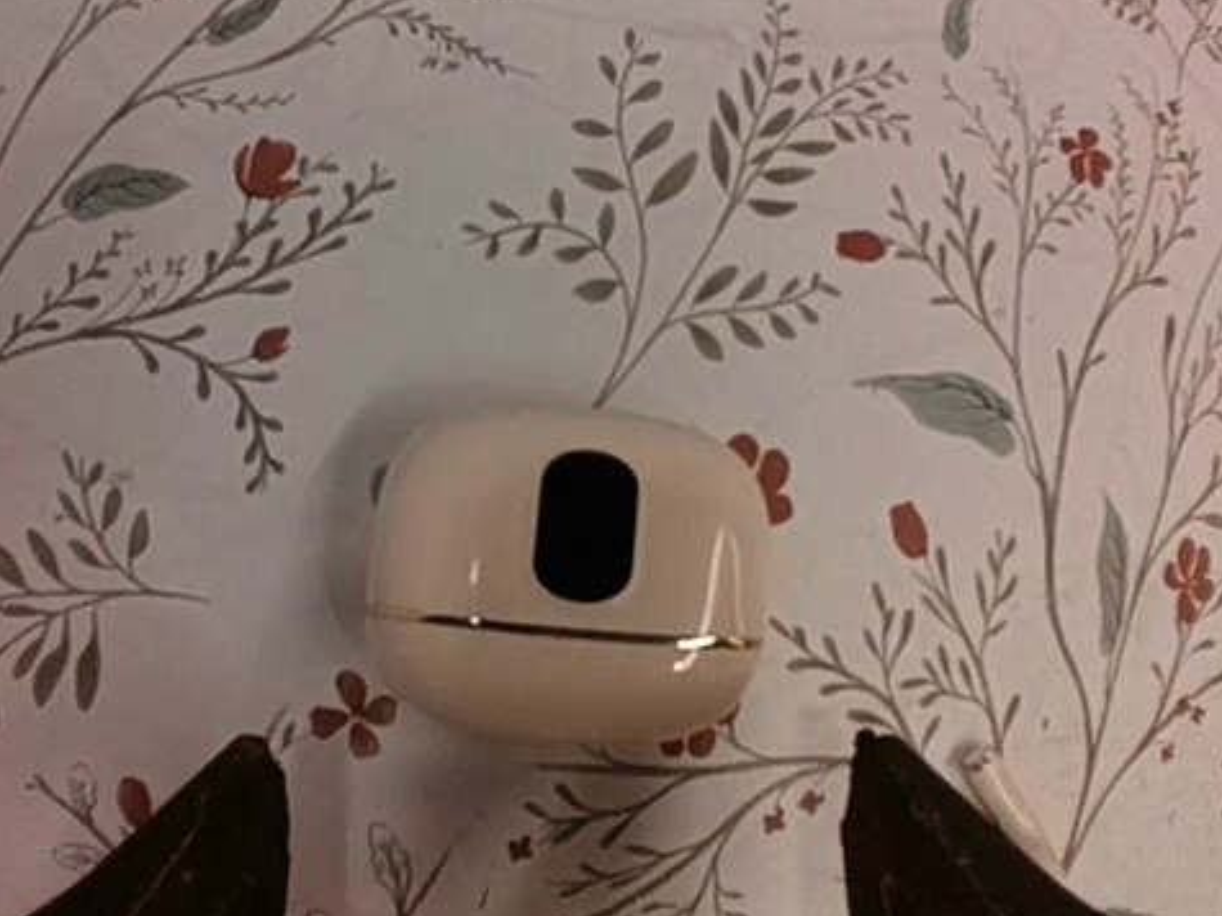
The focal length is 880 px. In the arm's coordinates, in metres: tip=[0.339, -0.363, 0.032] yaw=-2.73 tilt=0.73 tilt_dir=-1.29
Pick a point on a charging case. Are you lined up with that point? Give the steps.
Charging case: at (567, 559)
Spot straight below the gripper: (546, 745)
Gap right in the picture ≈ 0.000 m
Gap up in the picture ≈ 0.027 m
Picture right, in the arm's axes = (cos(yaw), sin(yaw)) = (cos(-2.73), sin(-2.73)) = (-0.916, -0.400)
Picture up, in the arm's axes = (-sin(yaw), cos(yaw)) = (0.400, -0.916)
Move = gap right · picture right + gap up · picture up = 0.000 · (-0.916, -0.400) + 0.027 · (0.400, -0.916) = (0.011, -0.025) m
Goal = tip + move = (0.339, -0.363) + (0.011, -0.025) = (0.350, -0.388) m
Distance to move = √(0.011² + (-0.025)²) = 0.027 m
Lined up (within 0.02 m)? 0.027 ≥ 0.02, so no
